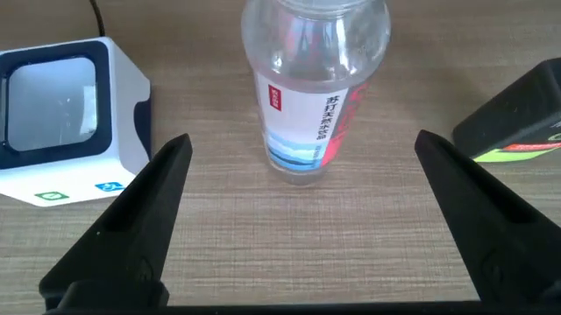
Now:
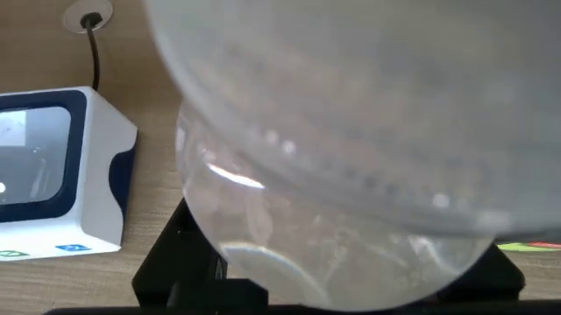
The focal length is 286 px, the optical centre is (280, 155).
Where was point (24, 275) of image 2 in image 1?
[65, 218]
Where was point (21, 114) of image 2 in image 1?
[48, 66]
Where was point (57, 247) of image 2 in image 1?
[96, 186]
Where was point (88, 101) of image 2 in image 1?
[110, 51]
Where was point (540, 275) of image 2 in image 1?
[514, 180]
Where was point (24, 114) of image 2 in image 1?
[50, 66]
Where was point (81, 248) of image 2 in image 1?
[117, 186]
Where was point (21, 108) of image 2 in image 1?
[47, 60]
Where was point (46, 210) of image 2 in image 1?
[86, 149]
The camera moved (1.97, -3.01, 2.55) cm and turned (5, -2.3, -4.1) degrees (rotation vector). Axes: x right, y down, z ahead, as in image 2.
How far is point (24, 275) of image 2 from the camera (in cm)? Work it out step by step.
Match in image 1: (65, 218)
Lens distortion: small
Corrected for the turn = (65, 218) rotated by (-5, 2.3, 4.1) degrees = (74, 227)
Shift in x = 74 - 24 = 50 px
Pixels from centre = 74 - 280 = -206 px
Depth = (focal length × move right - pixels from centre × move ahead) / shift = (286 × 1.97 - (-206) × 2.55) / 50 = (563.42 - (-525.3)) / 50 = 1088.72 / 50 = 21.8 cm
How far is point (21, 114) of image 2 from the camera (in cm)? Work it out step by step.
Match in image 1: (48, 66)
Lens distortion: small
Corrected for the turn = (48, 66) rotated by (-5, 2.3, 4.1) degrees = (77, 80)
Shift in x = 77 - 21 = 56 px
Pixels from centre = 77 - 280 = -203 px
Depth = (focal length × move right - pixels from centre × move ahead) / shift = (286 × 1.97 - (-203) × 2.55) / 56 = (563.42 - (-517.65)) / 56 = 1081.07 / 56 = 19.3 cm
